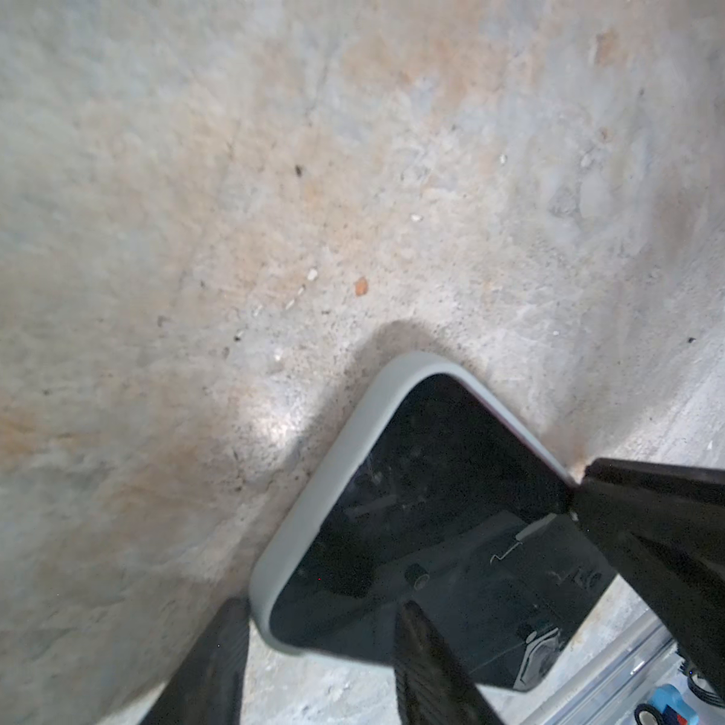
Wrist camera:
(1) How far away along the pointing direction is the grey phone case at (310, 514) from the gripper fingertips? Tell me briefly.
Solution: Still 6 millimeters.
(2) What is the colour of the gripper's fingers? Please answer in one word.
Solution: Black
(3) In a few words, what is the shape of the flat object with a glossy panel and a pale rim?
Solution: Rectangle with rounded corners
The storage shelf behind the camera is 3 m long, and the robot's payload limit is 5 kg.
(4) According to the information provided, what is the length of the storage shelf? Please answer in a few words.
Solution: 3 m
(5) Move the jaws to point at the grey phone case at (310, 514): how far each way? Tell me briefly.
Solution: The move is 2 millimeters left and 24 millimeters up.
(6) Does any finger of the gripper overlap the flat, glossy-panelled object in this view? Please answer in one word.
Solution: Yes
